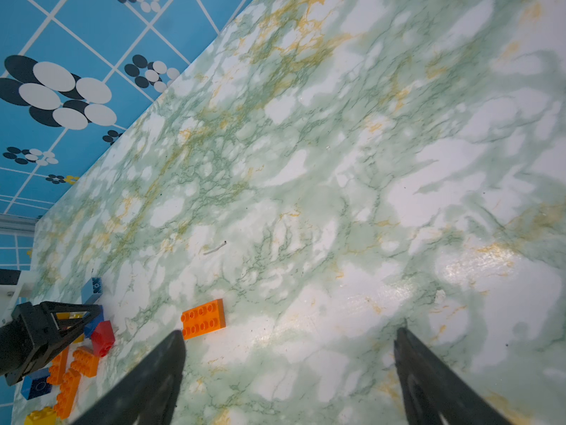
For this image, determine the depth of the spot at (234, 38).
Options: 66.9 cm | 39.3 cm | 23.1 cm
39.3 cm
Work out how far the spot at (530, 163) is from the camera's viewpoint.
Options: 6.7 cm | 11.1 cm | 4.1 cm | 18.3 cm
18.3 cm
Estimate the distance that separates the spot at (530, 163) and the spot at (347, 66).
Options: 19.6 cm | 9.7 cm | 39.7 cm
19.6 cm
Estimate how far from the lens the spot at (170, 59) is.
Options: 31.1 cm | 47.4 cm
47.4 cm
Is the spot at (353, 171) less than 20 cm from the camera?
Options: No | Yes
No
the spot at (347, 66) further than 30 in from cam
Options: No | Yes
No
